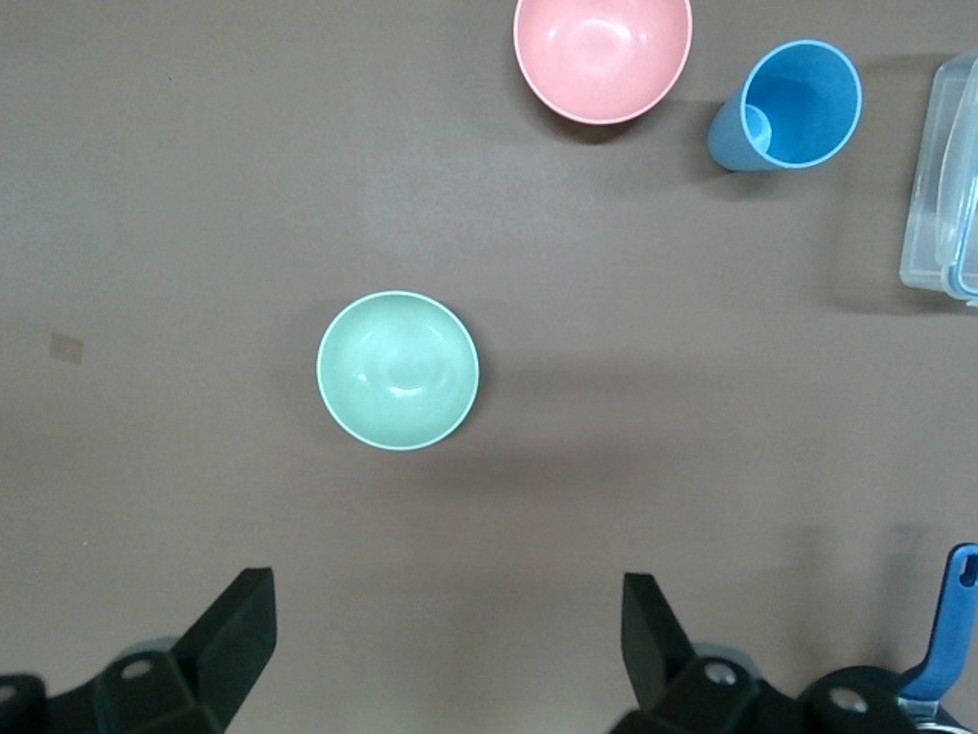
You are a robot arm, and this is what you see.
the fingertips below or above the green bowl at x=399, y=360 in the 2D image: below
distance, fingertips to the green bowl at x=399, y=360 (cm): 38.9
